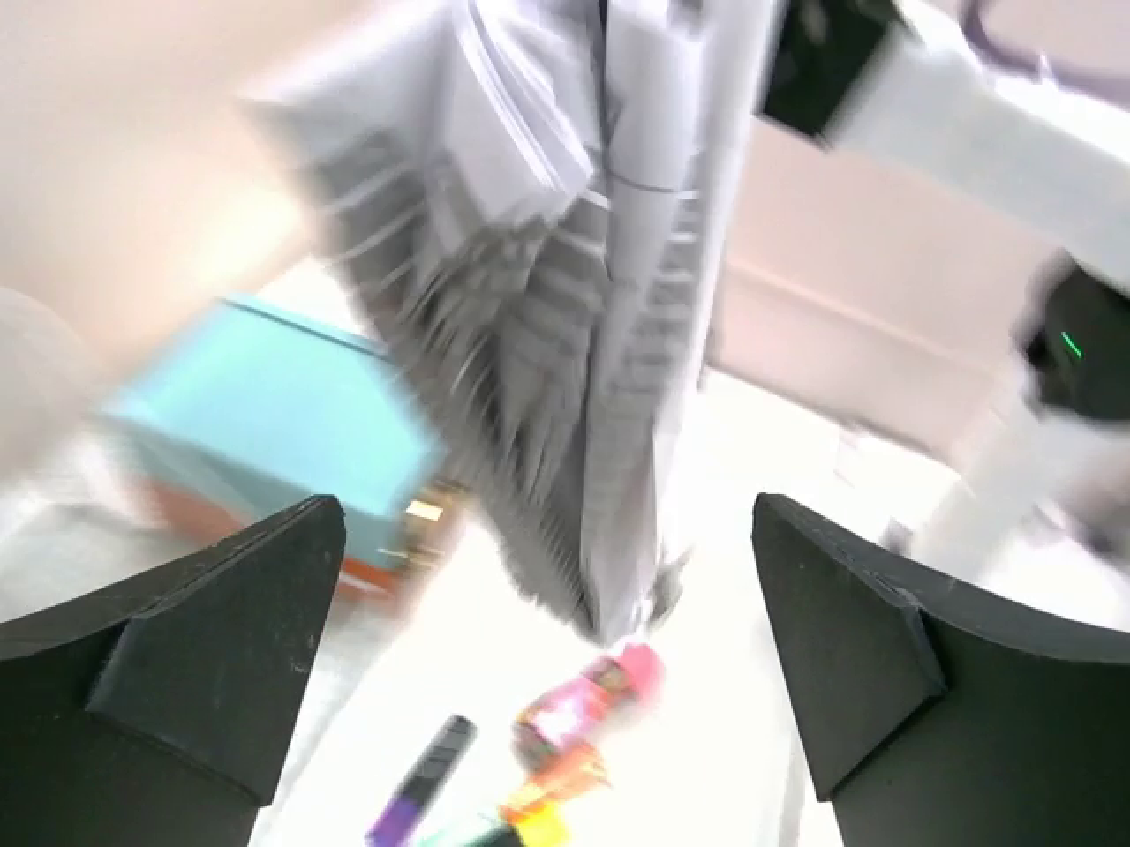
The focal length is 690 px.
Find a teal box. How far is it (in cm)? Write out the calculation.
Position in the image: (272, 406)
Edges: (147, 370), (431, 474)
Span in pixels = √((431 - 147)² + (474 - 370)²) = 302 px
Actual span ≈ 23.9 cm
Depth = focal length × actual span / span in pixels = 690 × 23.9 / 302 = 54.6 cm
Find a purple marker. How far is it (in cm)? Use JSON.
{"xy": [406, 810], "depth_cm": 48.4}
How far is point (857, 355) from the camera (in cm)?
81.0
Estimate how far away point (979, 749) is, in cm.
6.8
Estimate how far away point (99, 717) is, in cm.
7.5
